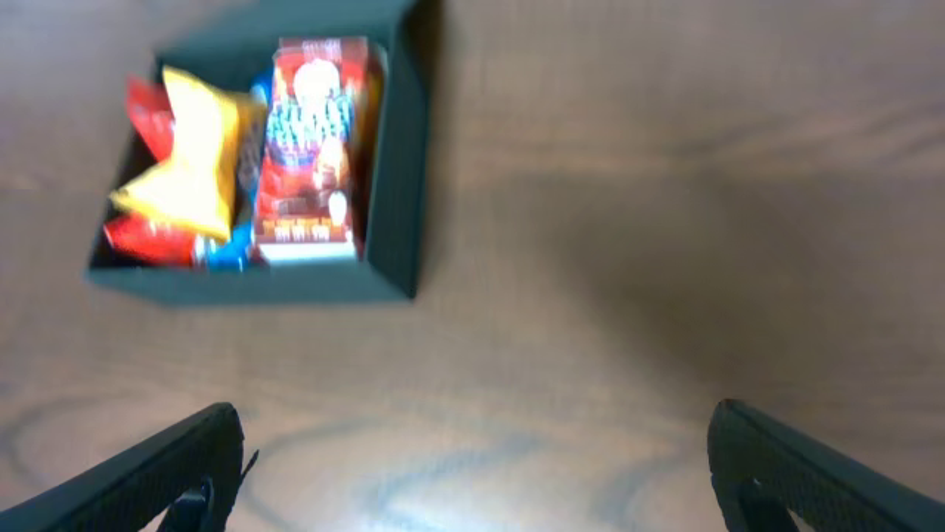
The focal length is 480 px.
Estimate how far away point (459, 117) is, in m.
0.382
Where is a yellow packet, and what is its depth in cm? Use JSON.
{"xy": [182, 192], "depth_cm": 28.6}
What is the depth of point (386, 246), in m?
0.286
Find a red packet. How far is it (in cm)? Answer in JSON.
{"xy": [145, 238], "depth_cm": 31.2}
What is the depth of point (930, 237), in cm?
28.1
